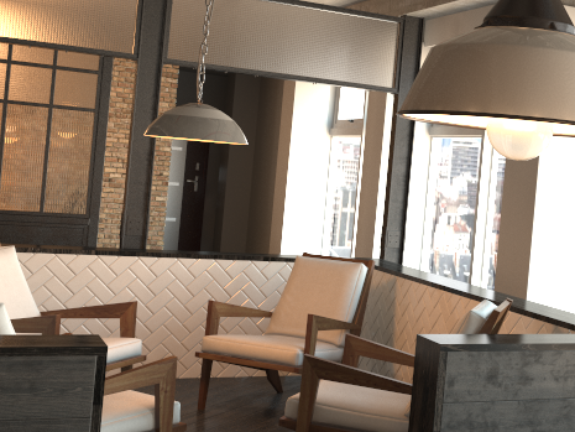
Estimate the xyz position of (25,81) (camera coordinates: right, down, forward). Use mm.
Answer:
(-1917, -1040, 8651)

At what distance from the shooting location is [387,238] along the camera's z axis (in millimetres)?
8428

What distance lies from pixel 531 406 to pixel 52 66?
5641mm

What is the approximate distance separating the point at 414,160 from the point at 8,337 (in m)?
5.95

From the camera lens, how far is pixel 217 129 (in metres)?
5.35

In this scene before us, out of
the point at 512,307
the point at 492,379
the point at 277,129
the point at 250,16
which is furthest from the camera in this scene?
the point at 277,129

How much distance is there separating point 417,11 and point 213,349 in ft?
12.7

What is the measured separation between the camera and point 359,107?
11.3 m

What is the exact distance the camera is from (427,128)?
9344 millimetres

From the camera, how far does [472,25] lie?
8319mm

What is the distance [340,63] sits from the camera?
27.0ft

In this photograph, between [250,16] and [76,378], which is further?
[250,16]

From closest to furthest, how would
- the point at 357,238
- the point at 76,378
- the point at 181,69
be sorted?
the point at 76,378
the point at 357,238
the point at 181,69

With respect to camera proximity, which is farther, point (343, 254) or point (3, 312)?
point (343, 254)

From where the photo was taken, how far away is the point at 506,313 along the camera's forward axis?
5.00 metres

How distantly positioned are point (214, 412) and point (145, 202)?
2083 millimetres

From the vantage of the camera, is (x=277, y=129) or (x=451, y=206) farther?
(x=277, y=129)

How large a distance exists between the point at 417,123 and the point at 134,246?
9.14 feet

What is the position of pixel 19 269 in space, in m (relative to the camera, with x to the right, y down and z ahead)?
(-1.41, 0.29, 6.28)

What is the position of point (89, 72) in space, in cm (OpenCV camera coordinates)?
(-148, -114, 876)

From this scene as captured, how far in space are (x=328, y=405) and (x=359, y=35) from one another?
4200 millimetres

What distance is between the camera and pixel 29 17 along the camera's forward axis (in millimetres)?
7610

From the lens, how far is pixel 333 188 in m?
11.9
